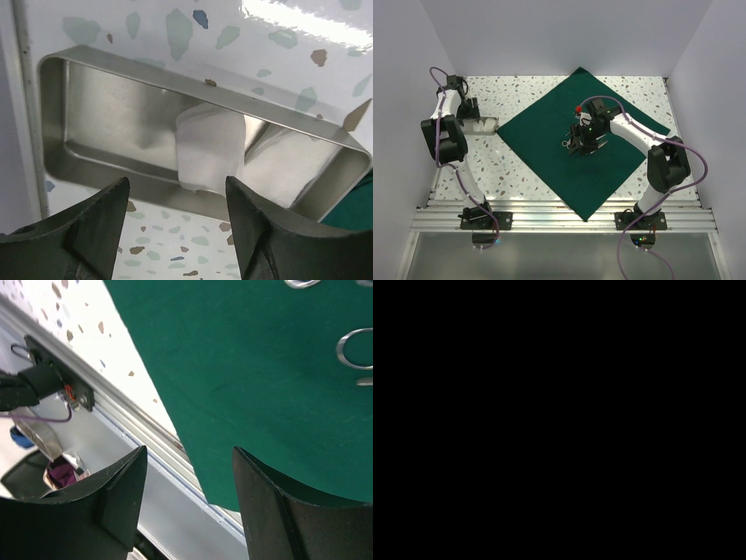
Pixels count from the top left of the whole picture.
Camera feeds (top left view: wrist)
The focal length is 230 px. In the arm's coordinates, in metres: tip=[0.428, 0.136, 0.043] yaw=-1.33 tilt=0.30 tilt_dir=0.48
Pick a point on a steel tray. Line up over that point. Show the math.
Steel tray: at (93, 163)
Where the gripper would land: (180, 158)
Offset right in the image ≈ -0.071 m
Offset up in the image ≈ -0.011 m
Image right, in the arm's axes = (cos(yaw), sin(yaw)) = (cos(-1.33), sin(-1.33)) = (0.238, -0.971)
Image up, in the arm's axes = (-sin(yaw), cos(yaw)) = (0.971, 0.238)
Move = offset right × image right + offset up × image up = -0.071 × (0.238, -0.971) + (-0.011) × (0.971, 0.238) = (-0.028, 0.066) m
New position = tip + move = (0.428, 0.136) + (-0.028, 0.066) = (0.400, 0.202) m
Length of the move = √((-0.028)² + 0.066²) = 0.072 m
Lined up already (within 0.02 m)? 0.072 ≥ 0.02, so no
